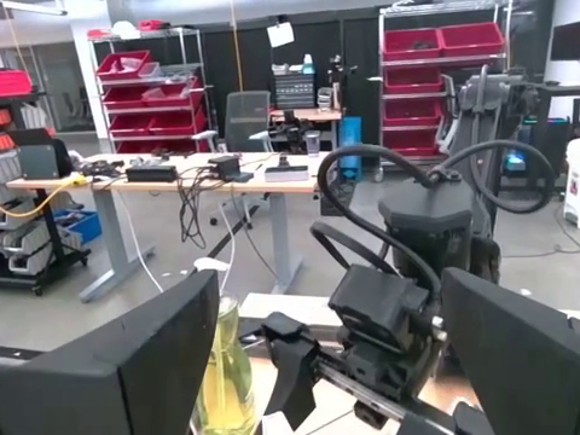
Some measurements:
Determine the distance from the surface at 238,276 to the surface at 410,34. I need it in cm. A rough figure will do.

288 centimetres

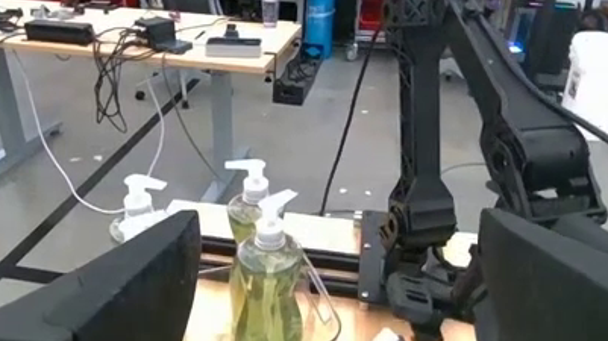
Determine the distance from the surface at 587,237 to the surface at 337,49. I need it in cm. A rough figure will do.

419 centimetres

